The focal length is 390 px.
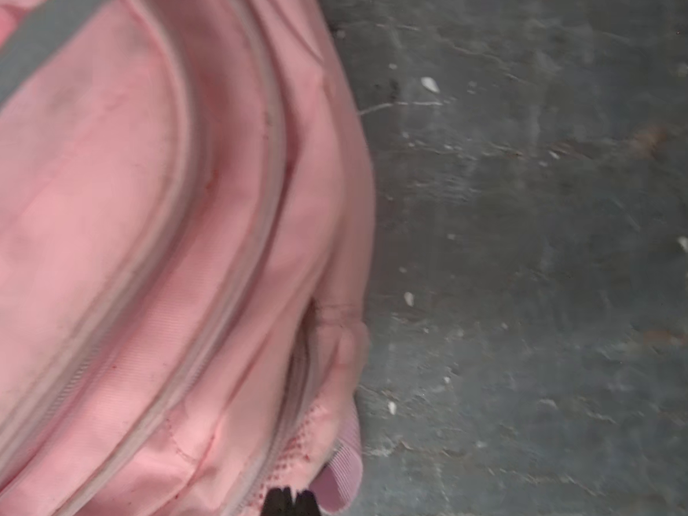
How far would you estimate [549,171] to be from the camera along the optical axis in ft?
0.748

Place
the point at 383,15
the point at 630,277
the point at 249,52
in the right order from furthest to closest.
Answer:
the point at 630,277 > the point at 383,15 > the point at 249,52

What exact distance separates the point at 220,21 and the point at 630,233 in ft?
0.756

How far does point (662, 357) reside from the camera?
0.238 metres

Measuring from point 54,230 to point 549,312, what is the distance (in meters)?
0.233

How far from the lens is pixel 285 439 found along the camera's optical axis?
11.9 centimetres

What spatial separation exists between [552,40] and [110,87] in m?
0.223

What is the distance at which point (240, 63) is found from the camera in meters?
0.118

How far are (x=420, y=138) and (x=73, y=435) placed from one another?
0.645 feet

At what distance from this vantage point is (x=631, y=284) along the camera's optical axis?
0.772ft

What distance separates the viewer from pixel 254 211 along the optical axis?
0.369ft

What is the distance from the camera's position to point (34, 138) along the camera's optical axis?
9.1 cm

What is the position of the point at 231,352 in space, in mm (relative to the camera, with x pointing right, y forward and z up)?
(-35, 113, -27)

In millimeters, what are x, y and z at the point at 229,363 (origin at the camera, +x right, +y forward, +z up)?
(-35, 112, -30)

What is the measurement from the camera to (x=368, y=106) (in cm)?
21.3

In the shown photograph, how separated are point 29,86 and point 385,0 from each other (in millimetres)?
179

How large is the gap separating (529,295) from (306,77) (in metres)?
0.166

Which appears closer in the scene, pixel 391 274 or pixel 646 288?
pixel 391 274

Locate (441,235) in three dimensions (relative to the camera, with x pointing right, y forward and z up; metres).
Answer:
(0.050, 0.219, 0.010)

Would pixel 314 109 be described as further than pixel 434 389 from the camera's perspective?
No

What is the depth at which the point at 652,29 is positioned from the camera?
0.236 meters

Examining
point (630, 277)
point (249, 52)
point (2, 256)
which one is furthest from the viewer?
point (630, 277)
